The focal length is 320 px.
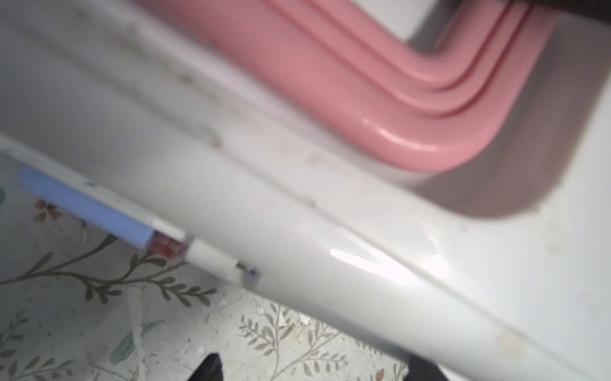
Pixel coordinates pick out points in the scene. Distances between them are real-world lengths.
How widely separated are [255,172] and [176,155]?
12 mm

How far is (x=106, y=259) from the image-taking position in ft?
0.465

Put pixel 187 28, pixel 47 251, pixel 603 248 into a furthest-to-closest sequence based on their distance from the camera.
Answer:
pixel 47 251 → pixel 603 248 → pixel 187 28

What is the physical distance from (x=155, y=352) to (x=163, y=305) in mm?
19

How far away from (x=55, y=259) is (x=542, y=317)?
0.552 feet

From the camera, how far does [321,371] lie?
168 millimetres

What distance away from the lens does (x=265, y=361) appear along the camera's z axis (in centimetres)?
15.9

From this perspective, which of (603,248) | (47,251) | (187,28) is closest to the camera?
(187,28)

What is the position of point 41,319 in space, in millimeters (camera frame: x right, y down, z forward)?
(-107, 49, 133)

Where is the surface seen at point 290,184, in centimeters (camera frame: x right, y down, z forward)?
(-0.2, -0.1, 5.2)

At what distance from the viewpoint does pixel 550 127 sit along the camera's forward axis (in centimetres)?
6.4

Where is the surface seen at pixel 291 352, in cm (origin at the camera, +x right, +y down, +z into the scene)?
(-0.7, 7.8, 16.4)

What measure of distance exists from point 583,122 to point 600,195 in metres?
0.015

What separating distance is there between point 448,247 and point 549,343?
28 mm

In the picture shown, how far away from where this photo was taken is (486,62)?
60mm

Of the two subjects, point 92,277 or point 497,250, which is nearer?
point 497,250

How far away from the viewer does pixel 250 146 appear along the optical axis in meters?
0.045

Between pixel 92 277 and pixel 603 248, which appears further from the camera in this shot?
pixel 92 277

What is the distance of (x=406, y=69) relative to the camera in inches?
2.10

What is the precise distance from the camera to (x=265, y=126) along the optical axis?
4.5cm

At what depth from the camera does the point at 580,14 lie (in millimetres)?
51

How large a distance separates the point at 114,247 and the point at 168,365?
5.5 centimetres
